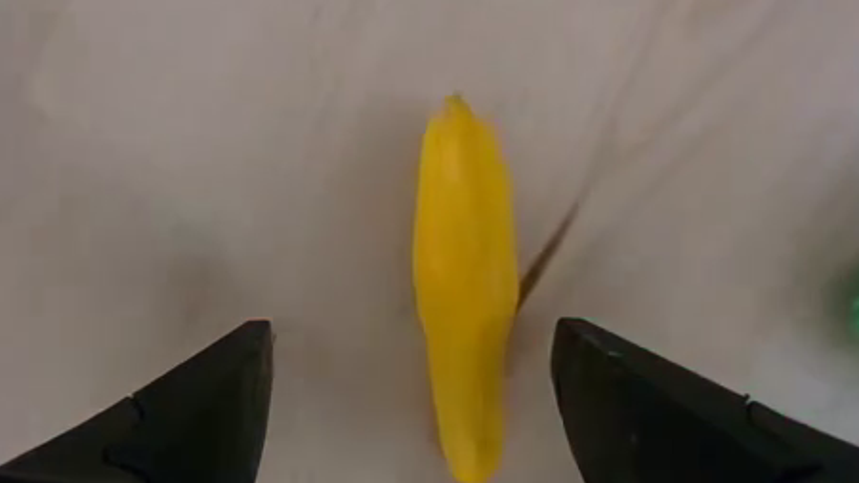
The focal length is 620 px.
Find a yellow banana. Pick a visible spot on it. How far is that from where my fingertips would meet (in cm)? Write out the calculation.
Where the fingertips would meet: at (397, 347), depth: about 11.0 cm
Yellow banana: at (462, 210), depth: about 10.0 cm
Ahead = object depth - fingertip depth = 10.0 - 11.0 = -1.0 cm
Right of the fingertips: about 1.0 cm
Down from the fingertips: about -2.4 cm
Distance = sqrt(ahead^2 + right^2 + down^2) = sqrt((-1.0)^2 + 1.0^2 + (-2.4)^2) = 2.8 cm
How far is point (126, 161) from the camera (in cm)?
11.0
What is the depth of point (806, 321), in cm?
11.5
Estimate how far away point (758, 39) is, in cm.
10.9
